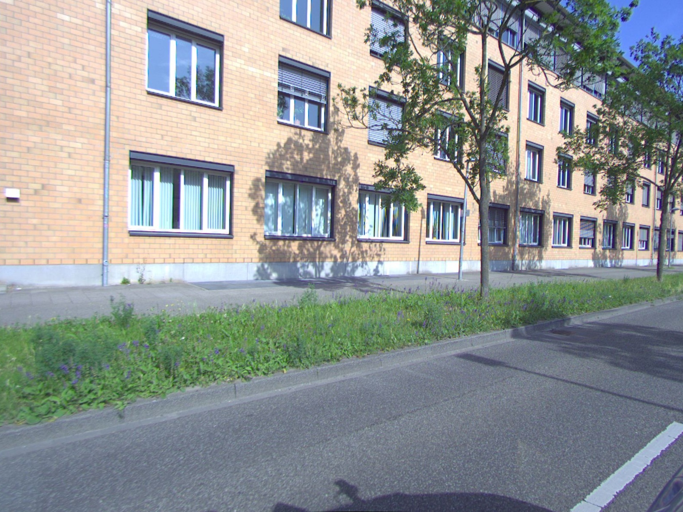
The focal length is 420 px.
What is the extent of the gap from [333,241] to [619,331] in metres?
9.10

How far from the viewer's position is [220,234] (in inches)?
495

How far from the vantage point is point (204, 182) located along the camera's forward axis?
12.3m

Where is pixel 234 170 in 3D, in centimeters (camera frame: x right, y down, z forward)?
(-311, -243, 1256)

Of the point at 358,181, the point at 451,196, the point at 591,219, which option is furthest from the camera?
the point at 591,219

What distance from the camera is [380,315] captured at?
764 cm

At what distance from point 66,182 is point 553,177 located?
2361 centimetres

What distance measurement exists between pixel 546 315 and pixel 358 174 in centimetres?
868

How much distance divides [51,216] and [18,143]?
63.9 inches

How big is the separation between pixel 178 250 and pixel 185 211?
1.26 metres

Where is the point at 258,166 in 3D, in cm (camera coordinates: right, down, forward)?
(-251, -262, 1299)

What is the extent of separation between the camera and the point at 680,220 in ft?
131

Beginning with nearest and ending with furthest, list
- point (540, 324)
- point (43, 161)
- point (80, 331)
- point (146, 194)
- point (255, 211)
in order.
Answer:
point (80, 331) → point (540, 324) → point (43, 161) → point (146, 194) → point (255, 211)

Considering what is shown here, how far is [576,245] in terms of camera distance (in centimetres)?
2634

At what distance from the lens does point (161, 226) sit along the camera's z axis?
12.0 metres

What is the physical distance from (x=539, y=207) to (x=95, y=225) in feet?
70.6

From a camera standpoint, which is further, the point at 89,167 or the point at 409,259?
the point at 409,259

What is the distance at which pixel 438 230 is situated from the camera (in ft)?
62.6

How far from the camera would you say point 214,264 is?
12307 mm

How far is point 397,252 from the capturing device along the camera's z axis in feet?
55.0

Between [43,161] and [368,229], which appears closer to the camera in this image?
[43,161]

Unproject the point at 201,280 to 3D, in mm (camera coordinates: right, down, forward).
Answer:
(-3926, 647, 12070)

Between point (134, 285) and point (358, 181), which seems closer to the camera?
point (134, 285)
